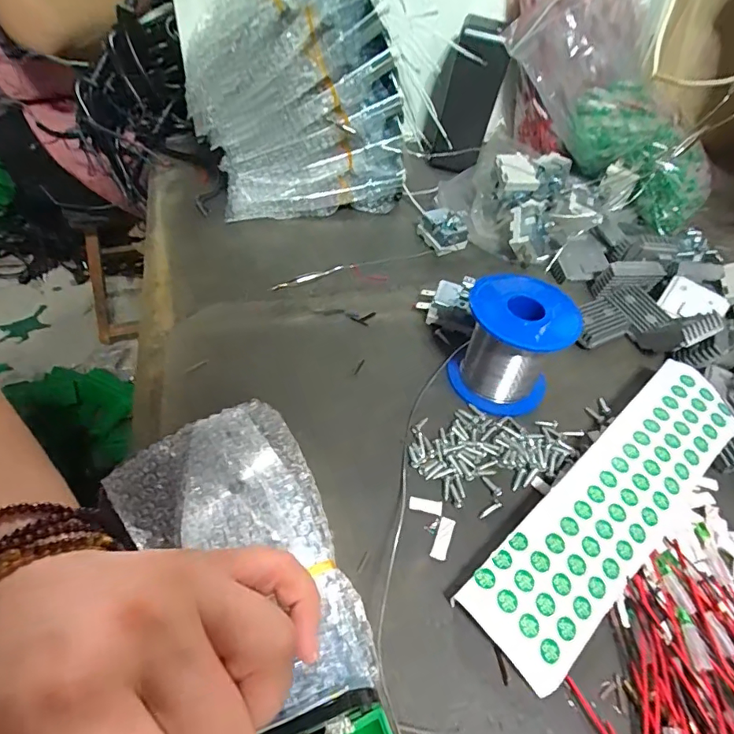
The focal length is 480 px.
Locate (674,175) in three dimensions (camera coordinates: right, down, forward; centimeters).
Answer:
(29.2, -18.2, 45.4)

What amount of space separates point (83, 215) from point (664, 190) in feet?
3.007

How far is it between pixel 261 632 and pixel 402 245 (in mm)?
354

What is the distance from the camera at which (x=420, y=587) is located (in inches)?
9.18

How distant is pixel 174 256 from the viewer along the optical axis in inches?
14.84

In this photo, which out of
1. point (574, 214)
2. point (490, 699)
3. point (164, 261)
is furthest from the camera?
point (574, 214)

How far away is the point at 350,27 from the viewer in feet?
1.198

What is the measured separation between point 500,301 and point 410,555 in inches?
5.92

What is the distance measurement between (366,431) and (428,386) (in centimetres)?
5.3

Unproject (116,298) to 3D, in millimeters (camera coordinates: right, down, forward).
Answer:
(-712, -194, 1360)

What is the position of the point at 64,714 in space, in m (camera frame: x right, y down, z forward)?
(-0.078, 0.090, 0.124)

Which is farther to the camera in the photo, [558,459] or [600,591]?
[558,459]

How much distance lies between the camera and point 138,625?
14.1cm

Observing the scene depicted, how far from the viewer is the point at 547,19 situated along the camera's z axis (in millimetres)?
458

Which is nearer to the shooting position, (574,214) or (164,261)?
(164,261)

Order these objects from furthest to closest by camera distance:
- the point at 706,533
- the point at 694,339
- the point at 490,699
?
the point at 694,339
the point at 706,533
the point at 490,699

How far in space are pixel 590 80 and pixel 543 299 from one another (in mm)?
356

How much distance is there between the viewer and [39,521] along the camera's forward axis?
0.624 ft

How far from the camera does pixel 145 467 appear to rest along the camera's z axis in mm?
249

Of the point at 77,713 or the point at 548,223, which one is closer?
the point at 77,713

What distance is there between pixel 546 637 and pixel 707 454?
153mm

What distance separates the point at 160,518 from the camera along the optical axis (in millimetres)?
231

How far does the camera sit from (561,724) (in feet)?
0.660
